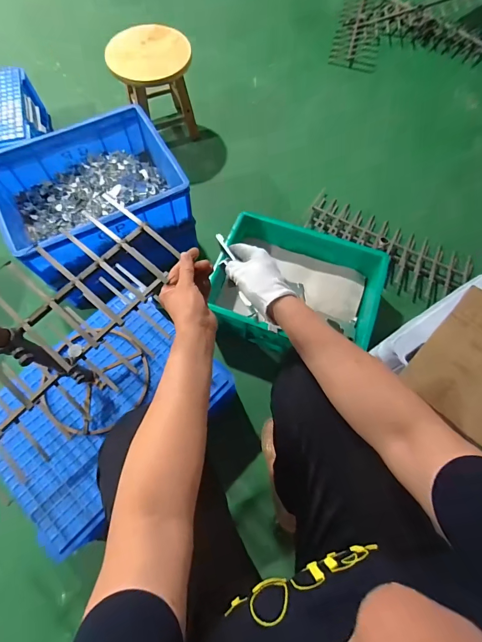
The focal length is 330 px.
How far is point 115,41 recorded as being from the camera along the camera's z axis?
0.926 meters

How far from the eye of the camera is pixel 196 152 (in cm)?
107.2

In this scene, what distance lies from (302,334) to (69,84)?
1.671m

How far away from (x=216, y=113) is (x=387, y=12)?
0.829 metres

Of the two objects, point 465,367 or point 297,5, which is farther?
point 297,5

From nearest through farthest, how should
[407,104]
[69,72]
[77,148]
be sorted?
[77,148] → [407,104] → [69,72]

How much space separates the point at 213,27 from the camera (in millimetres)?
1517

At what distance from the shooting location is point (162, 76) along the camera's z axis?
0.926m

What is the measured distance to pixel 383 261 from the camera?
32.91 inches

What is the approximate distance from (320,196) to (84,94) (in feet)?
3.997

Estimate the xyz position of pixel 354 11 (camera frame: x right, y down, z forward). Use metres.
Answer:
(0.442, -1.208, 1.295)

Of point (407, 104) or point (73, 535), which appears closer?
point (73, 535)

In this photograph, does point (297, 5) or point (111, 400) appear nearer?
point (111, 400)

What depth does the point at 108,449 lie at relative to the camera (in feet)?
1.431

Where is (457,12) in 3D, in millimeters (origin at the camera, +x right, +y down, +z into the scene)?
(765, -1090, 1172)

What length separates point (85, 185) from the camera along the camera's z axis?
2.718 feet

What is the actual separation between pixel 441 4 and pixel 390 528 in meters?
1.656

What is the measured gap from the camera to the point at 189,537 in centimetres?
33.3

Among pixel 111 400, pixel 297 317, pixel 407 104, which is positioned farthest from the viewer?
pixel 407 104

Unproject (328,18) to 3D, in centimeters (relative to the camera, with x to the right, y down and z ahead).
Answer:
(38.1, -131.9, 144.9)

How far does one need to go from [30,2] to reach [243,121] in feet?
3.177

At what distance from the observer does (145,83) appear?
3.038ft

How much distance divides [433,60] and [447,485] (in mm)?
1569
